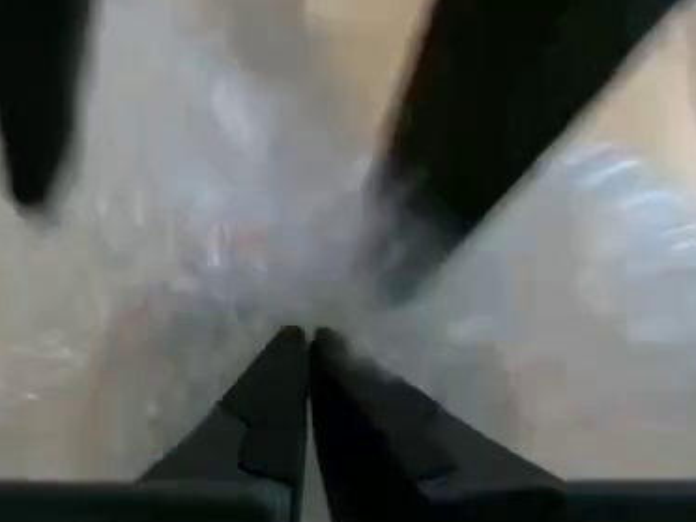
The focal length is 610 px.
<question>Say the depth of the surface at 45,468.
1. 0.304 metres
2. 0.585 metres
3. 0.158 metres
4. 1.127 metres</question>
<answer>3</answer>
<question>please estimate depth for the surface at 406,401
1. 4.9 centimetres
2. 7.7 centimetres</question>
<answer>2</answer>
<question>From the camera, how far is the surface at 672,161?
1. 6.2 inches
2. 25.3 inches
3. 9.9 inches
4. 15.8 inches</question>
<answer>3</answer>
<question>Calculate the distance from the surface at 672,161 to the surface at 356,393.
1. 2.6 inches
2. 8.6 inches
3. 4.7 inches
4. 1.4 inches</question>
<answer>2</answer>
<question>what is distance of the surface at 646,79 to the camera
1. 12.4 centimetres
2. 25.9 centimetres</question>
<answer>2</answer>
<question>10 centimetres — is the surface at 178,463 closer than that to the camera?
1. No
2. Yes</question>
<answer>2</answer>
